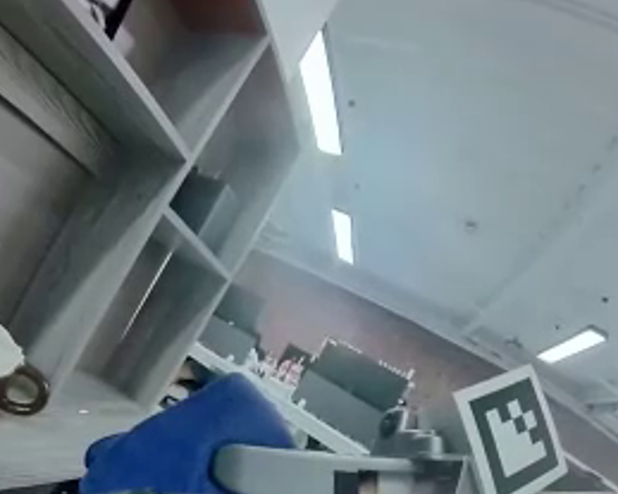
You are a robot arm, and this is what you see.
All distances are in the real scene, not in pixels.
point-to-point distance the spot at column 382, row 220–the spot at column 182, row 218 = 3.879 m
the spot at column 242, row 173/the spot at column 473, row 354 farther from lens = the spot at column 473, row 354
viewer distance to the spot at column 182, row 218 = 0.572 m
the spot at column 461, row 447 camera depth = 0.172 m
